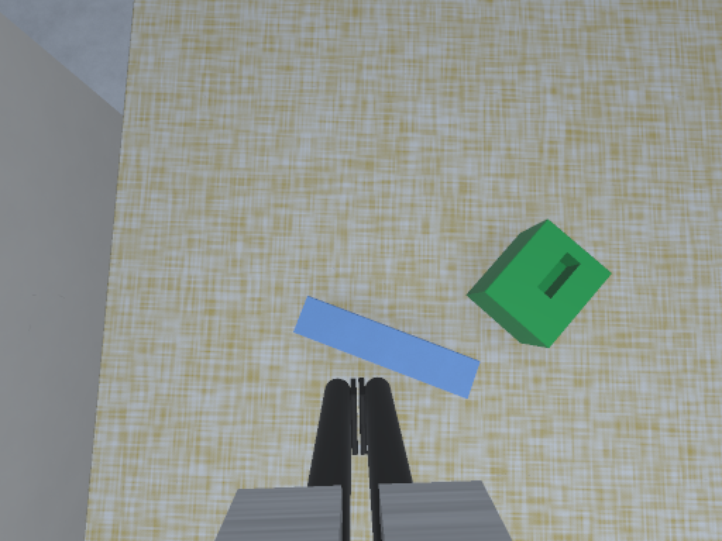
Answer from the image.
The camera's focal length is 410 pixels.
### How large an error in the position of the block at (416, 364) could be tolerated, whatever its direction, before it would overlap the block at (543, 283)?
43 mm.

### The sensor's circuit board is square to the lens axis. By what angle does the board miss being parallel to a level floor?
6°.

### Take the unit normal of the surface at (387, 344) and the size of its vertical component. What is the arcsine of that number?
90°.

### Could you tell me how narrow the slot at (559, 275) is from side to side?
12 mm.

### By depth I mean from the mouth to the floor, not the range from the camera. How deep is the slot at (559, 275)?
20 mm.

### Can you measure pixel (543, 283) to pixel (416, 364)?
133 mm.

